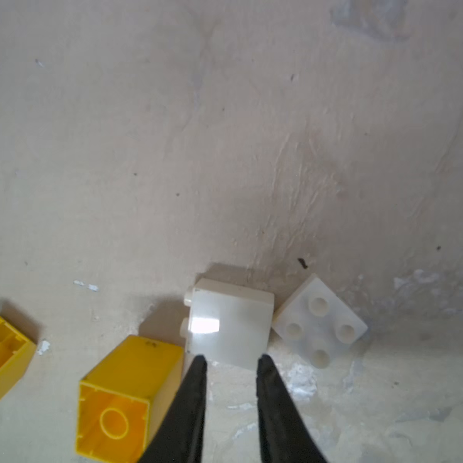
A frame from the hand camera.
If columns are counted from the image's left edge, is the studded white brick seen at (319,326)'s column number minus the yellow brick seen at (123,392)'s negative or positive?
positive
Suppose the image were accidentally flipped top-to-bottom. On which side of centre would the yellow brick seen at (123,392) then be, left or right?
left
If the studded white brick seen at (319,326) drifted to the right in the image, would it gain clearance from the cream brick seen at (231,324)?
yes
